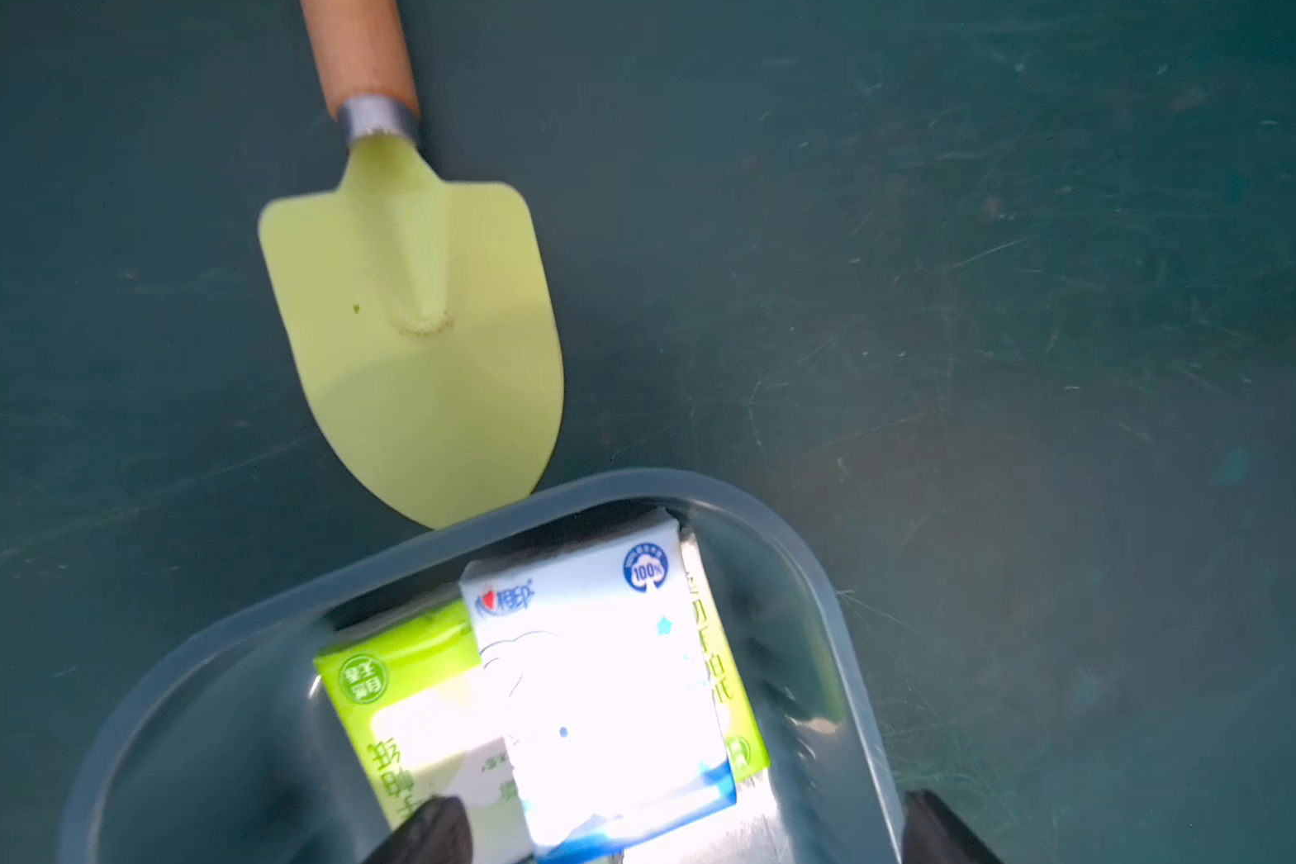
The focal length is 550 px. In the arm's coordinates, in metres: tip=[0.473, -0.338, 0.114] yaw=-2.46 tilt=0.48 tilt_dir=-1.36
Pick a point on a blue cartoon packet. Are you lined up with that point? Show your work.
Blue cartoon packet: at (594, 675)
Spot straight below the gripper: (647, 695)
Error right in the image ≈ -0.013 m
Error up in the image ≈ 0.006 m
Image right, in the arm's axes = (cos(yaw), sin(yaw)) = (cos(-2.46), sin(-2.46)) = (-0.777, -0.630)
Image up, in the arm's axes = (-sin(yaw), cos(yaw)) = (0.630, -0.777)
Move = error right · image right + error up · image up = -0.013 · (-0.777, -0.630) + 0.006 · (0.630, -0.777) = (0.014, 0.004) m
New position = tip + move = (0.473, -0.338) + (0.014, 0.004) = (0.487, -0.334) m
Distance to move = √(0.014² + 0.004²) = 0.015 m
Lined up (within 0.02 m)? 0.015 < 0.02, so yes
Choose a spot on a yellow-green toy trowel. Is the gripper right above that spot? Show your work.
Yellow-green toy trowel: at (401, 258)
Spot straight below the gripper: (647, 695)
Error right in the image ≈ -0.061 m
Error up in the image ≈ 0.105 m
Image right, in the arm's axes = (cos(yaw), sin(yaw)) = (cos(-2.46), sin(-2.46)) = (-0.777, -0.630)
Image up, in the arm's axes = (-sin(yaw), cos(yaw)) = (0.630, -0.777)
Move = error right · image right + error up · image up = -0.061 · (-0.777, -0.630) + 0.105 · (0.630, -0.777) = (0.114, -0.043) m
New position = tip + move = (0.473, -0.338) + (0.114, -0.043) = (0.587, -0.381) m
Distance to move = √(0.114² + (-0.043)²) = 0.122 m
Lined up (within 0.02 m)? 0.122 ≥ 0.02, so no
